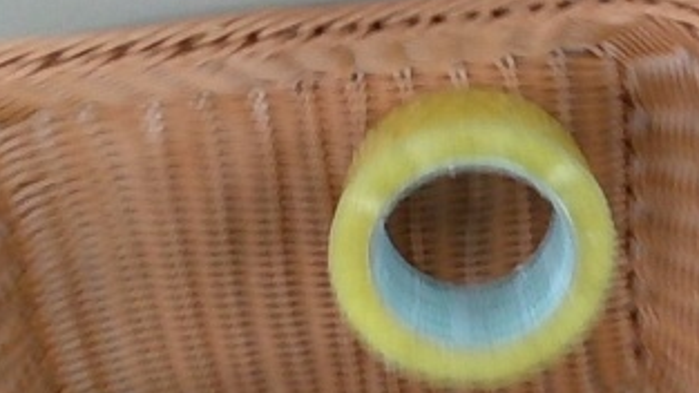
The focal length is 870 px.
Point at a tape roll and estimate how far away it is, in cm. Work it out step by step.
Position in the image: (492, 333)
Endpoints: (428, 380), (522, 98)
Size in pixels = √((522 - 428)² + (380 - 98)²) = 297 px
Actual size ≈ 11.8 cm
Depth = focal length · actual size / size in pixels = 870 · 11.8 / 297 = 34.6 cm
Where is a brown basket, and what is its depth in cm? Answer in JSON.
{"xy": [77, 226], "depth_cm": 37.6}
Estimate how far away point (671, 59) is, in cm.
34.2
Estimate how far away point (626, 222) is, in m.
0.395
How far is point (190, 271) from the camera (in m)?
0.385
